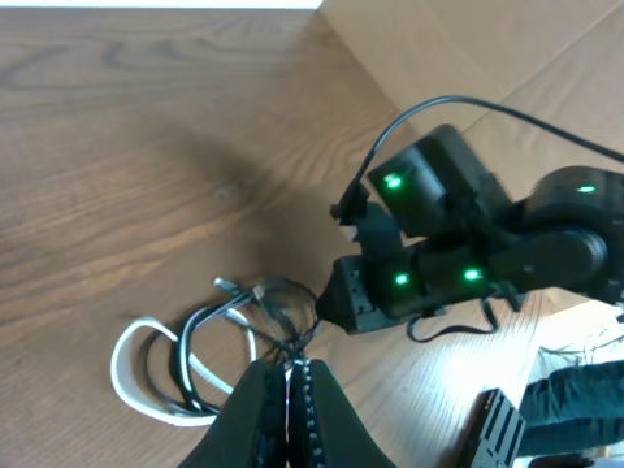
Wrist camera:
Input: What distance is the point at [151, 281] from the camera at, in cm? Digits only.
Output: 40.3
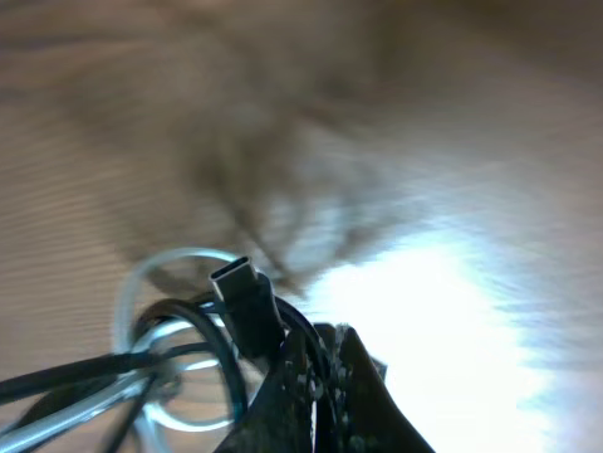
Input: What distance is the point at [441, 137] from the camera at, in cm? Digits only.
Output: 14.5
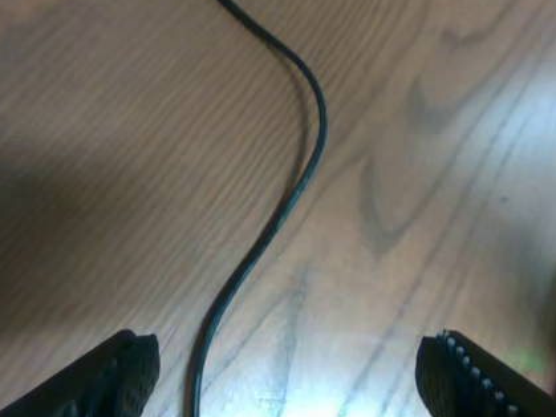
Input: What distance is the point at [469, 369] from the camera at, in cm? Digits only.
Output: 7.7
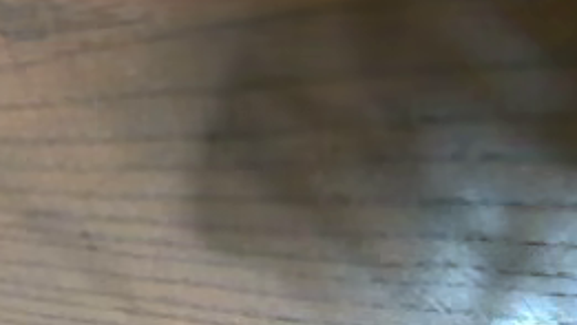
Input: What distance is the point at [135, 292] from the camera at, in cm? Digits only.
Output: 12.8
